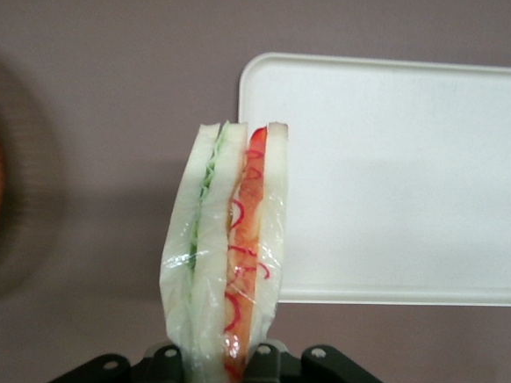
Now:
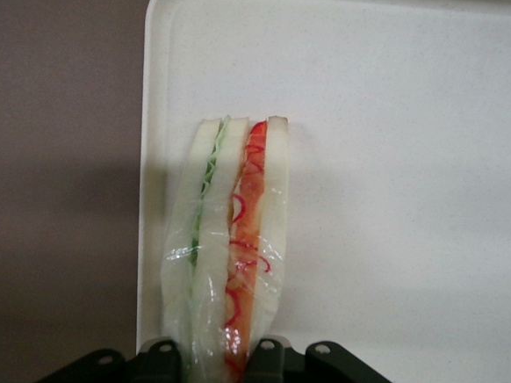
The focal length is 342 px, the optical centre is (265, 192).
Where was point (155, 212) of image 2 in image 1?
hidden
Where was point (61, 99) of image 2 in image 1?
[186, 127]
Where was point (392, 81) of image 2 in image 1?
[370, 110]
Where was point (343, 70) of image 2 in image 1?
[344, 106]
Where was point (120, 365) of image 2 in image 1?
on the gripper
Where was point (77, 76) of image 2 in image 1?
[195, 113]
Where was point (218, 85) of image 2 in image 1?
[276, 116]
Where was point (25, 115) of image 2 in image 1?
[164, 136]
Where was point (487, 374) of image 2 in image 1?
[430, 272]
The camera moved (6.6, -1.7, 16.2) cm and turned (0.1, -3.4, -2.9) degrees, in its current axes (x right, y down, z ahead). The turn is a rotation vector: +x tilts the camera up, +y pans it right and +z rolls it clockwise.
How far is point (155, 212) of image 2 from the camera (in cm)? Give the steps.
Same point in image 1: hidden, so can't triangulate
Depth by eye ~ 21.2 cm
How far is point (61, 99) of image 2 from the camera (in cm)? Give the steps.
Same point in image 1: (186, 127)
Lens distortion: small
Without the rotation = (186, 127) rotated by (-0.1, 3.4, 2.9) degrees = (210, 125)
Parallax in x = 210 - 61 = 149 px
Pixels from centre = 210 - 265 = -55 px
Depth = (focal length * move right - pixels from centre * move ahead) / parallax = (342 * 6.6 - (-55) * 16.2) / 149 = (2257.2 - (-891)) / 149 = 3148.2 / 149 = 21.1 cm
